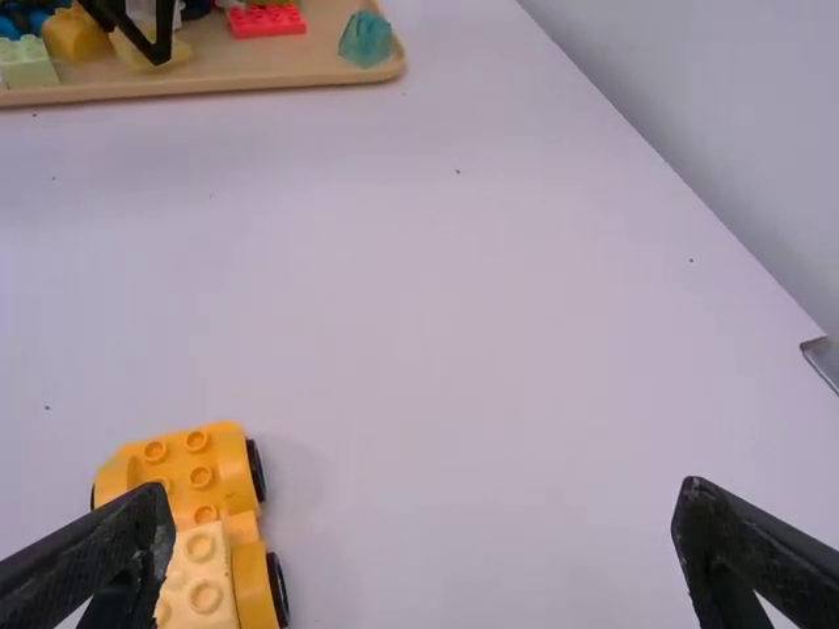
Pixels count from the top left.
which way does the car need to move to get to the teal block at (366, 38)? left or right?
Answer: right
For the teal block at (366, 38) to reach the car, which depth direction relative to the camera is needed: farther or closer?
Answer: closer
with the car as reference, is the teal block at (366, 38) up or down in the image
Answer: up
